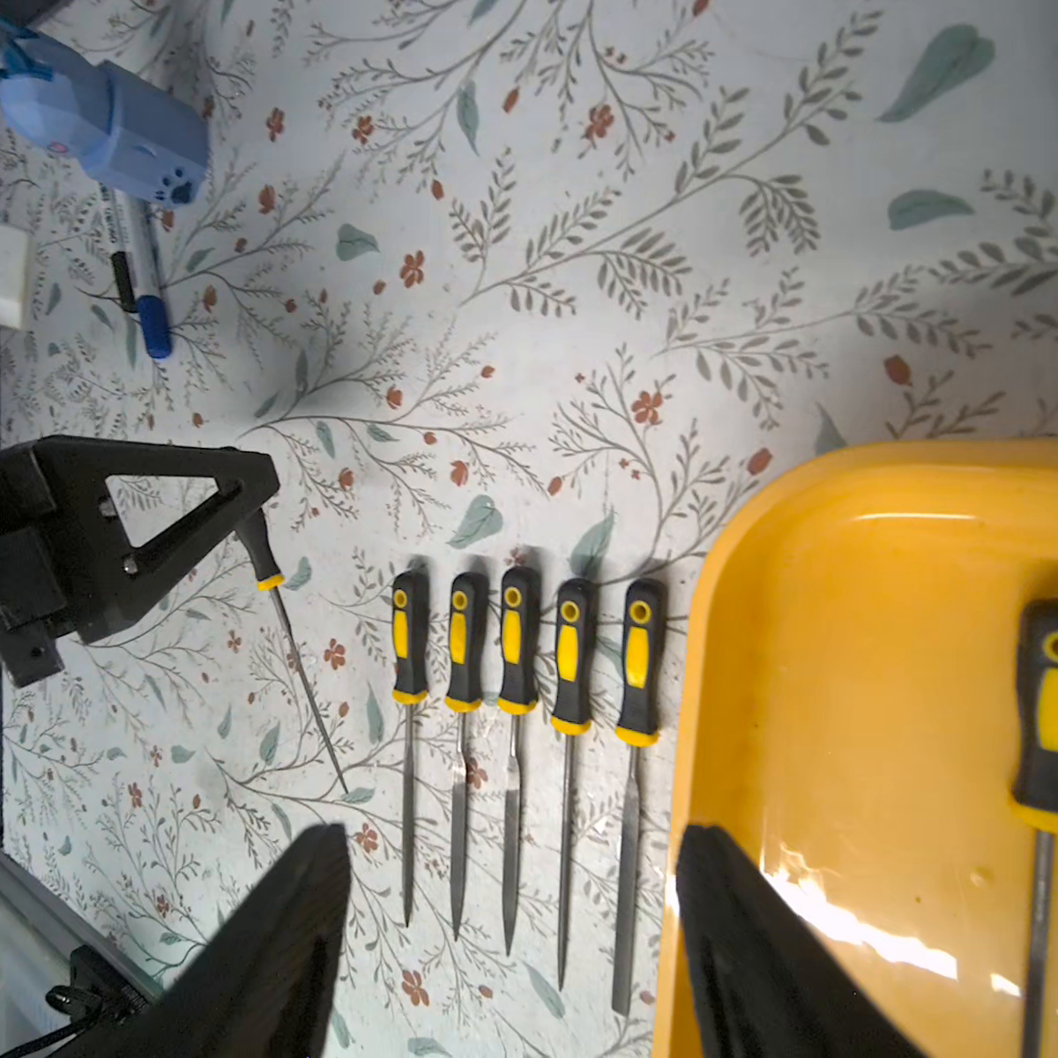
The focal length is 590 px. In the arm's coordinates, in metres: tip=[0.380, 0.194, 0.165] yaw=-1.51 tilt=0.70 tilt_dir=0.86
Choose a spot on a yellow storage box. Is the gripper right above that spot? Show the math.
Yellow storage box: pixel (872, 641)
Spot straight below the gripper: (680, 707)
Error right in the image ≈ 0.048 m
Error up in the image ≈ 0.013 m
Image right, in the arm's axes = (cos(yaw), sin(yaw)) = (cos(-1.51), sin(-1.51)) = (0.061, -0.998)
Image up, in the arm's axes = (-sin(yaw), cos(yaw)) = (0.998, 0.061)
Move = error right × image right + error up × image up = 0.048 × (0.061, -0.998) + 0.013 × (0.998, 0.061) = (0.016, -0.047) m
New position = tip + move = (0.380, 0.194) + (0.016, -0.047) = (0.396, 0.147) m
Length of the move = √(0.016² + (-0.047)²) = 0.050 m
Lined up (within 0.02 m)? 0.050 ≥ 0.02, so no
